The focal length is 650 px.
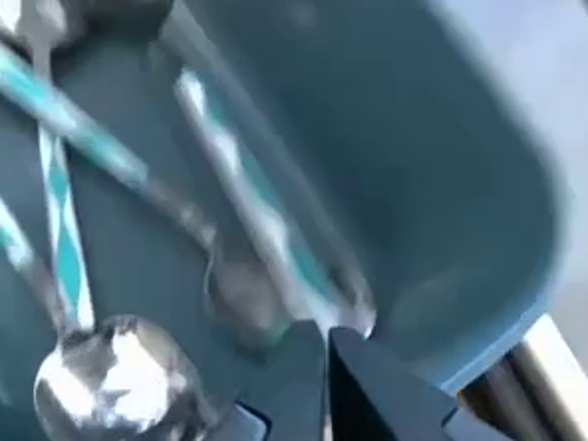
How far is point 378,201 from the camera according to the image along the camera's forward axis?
18.8cm

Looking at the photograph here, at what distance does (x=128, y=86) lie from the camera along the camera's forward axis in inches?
7.84

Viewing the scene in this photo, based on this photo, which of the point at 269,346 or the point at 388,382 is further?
the point at 269,346

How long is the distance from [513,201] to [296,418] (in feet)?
0.328

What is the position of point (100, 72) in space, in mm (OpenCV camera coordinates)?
(-60, -45, 198)

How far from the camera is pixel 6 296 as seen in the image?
6.66 inches

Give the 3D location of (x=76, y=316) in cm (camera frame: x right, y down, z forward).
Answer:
(-5.7, 2.5, 16.7)

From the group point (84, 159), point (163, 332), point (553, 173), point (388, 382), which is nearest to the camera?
point (388, 382)

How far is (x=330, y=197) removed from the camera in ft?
0.653

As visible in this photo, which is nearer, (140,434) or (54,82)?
(140,434)

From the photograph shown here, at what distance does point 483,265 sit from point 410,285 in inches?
1.15

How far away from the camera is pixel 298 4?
7.37 inches

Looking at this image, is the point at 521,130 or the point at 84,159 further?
the point at 84,159

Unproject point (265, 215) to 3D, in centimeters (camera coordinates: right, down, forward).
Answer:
(-0.8, -0.1, 18.6)

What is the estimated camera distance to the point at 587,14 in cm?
104.4

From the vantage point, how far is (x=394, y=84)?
0.562 feet

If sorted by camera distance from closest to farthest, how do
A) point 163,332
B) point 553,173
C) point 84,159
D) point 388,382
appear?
point 388,382
point 553,173
point 163,332
point 84,159

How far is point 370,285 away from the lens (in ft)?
0.632

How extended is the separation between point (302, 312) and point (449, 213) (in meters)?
0.048

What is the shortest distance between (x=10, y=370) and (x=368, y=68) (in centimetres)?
12.3

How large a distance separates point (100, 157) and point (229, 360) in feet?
0.227

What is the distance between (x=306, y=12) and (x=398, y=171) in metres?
0.052

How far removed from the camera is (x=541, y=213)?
0.145 m
